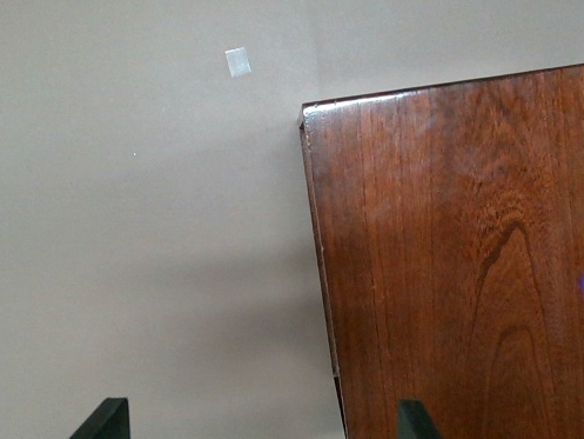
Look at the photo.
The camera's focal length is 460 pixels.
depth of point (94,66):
53.7 centimeters
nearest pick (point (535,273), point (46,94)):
Point (535,273)
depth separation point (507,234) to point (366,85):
18.1 centimeters
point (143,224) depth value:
56.6 centimeters
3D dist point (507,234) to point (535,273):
4.2 centimeters
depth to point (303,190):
56.3 centimeters
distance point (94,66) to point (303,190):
28.5 centimeters
